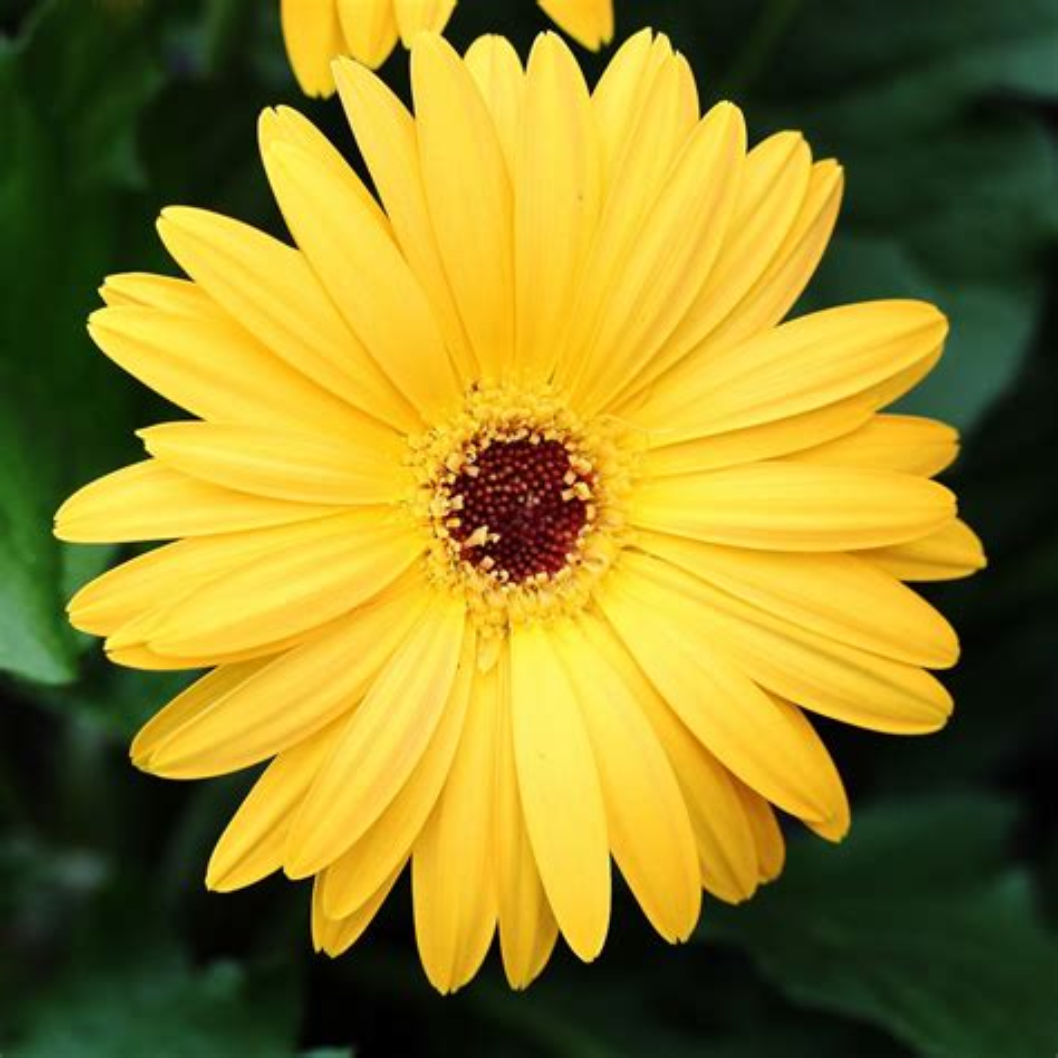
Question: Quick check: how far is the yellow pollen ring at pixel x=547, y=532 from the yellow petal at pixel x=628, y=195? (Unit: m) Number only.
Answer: 0.051

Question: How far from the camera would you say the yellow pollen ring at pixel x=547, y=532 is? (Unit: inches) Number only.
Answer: 11.2

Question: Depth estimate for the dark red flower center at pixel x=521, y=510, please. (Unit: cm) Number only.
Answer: 28.6

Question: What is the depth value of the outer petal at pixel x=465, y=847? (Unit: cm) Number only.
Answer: 24.7

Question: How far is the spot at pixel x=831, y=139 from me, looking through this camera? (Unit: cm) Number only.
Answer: 33.7

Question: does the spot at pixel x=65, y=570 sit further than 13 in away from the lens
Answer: No

